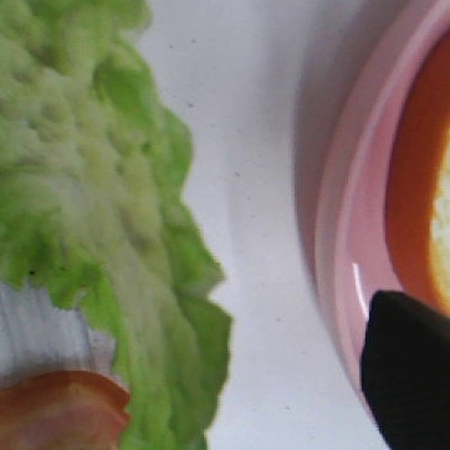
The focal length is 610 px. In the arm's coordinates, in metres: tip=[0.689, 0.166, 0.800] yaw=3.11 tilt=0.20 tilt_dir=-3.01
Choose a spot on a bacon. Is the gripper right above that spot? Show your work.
Bacon: pixel (56, 446)
Where the gripper would land: (134, 337)
Offset right in the picture ≈ -0.011 m
Offset up in the picture ≈ -0.079 m
Picture right, in the arm's axes = (cos(yaw), sin(yaw)) = (cos(3.11), sin(3.11)) = (-1.000, 0.032)
Picture up, in the arm's axes = (-sin(yaw), cos(yaw)) = (-0.032, -1.000)
Move = offset right * picture right + offset up * picture up = -0.011 * (-1.000, 0.032) + (-0.079) * (-0.032, -1.000) = (0.014, 0.079) m
Target = tip + move = (0.689, 0.166) + (0.014, 0.079) = (0.703, 0.245) m
Distance to move = sqrt(0.014^2 + 0.079^2) = 0.080 m
Lined up (within 0.02 m)? 0.080 >= 0.02, so no
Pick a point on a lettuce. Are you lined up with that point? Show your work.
Lettuce: pixel (68, 228)
Where the gripper would land: (134, 337)
Offset right in the picture ≈ -0.008 m
Offset up in the picture ≈ 0.003 m
Picture right, in the arm's axes = (cos(yaw), sin(yaw)) = (cos(3.11), sin(3.11)) = (-1.000, 0.032)
Picture up, in the arm's axes = (-sin(yaw), cos(yaw)) = (-0.032, -1.000)
Move = offset right * picture right + offset up * picture up = -0.008 * (-1.000, 0.032) + 0.003 * (-0.032, -1.000) = (0.008, -0.003) m
Target = tip + move = (0.689, 0.166) + (0.008, -0.003) = (0.697, 0.163) m
Distance to move = sqrt(0.008^2 + (-0.003)^2) = 0.009 m
Lined up (within 0.02 m)? 0.009 < 0.02, so yes
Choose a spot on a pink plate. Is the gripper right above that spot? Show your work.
Pink plate: pixel (349, 266)
Where the gripper would land: (134, 337)
Offset right in the picture ≈ 0.079 m
Offset up in the picture ≈ -0.018 m, ignoring height (the point only appears above the landing spot because of the viewpoint)
Picture right, in the arm's axes = (cos(yaw), sin(yaw)) = (cos(3.11), sin(3.11)) = (-1.000, 0.032)
Picture up, in the arm's axes = (-sin(yaw), cos(yaw)) = (-0.032, -1.000)
Move = offset right * picture right + offset up * picture up = 0.079 * (-1.000, 0.032) + (-0.018) * (-0.032, -1.000) = (-0.078, 0.021) m
Target = tip + move = (0.689, 0.166) + (-0.078, 0.021) = (0.611, 0.187) m
Distance to move = sqrt((-0.078)^2 + 0.021^2) = 0.081 m
Lined up (within 0.02 m)? 0.081 >= 0.02, so no
